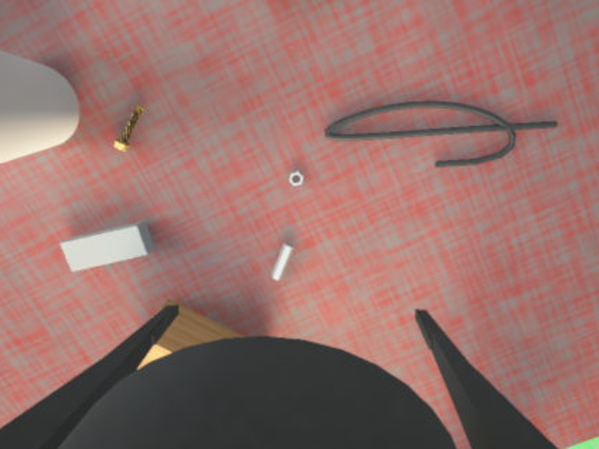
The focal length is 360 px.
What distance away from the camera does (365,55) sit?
0.795 ft

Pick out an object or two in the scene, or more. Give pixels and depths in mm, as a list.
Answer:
- bolt [127, 130]: 269 mm
- block [107, 246]: 293 mm

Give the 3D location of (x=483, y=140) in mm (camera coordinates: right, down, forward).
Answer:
(141, -64, 253)

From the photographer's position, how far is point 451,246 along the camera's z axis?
0.921 feet

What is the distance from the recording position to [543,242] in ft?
0.89

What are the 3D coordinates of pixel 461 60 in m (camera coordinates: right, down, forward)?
(0.118, -0.118, 0.237)

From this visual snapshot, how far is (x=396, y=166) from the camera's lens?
0.869 feet

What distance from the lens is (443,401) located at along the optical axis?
326 millimetres

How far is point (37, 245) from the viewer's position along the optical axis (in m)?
0.31

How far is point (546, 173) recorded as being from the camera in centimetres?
25.6

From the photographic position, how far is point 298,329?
31.6cm
